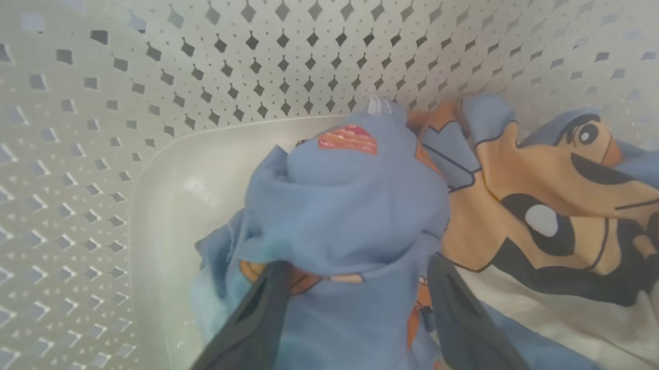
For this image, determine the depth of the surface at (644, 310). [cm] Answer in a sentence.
In this image, the depth of the surface at (644, 310) is roughly 10.3 cm.

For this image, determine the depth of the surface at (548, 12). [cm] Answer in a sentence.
In this image, the depth of the surface at (548, 12) is roughly 13.8 cm.

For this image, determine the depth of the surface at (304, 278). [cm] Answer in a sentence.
In this image, the depth of the surface at (304, 278) is roughly 10.1 cm.

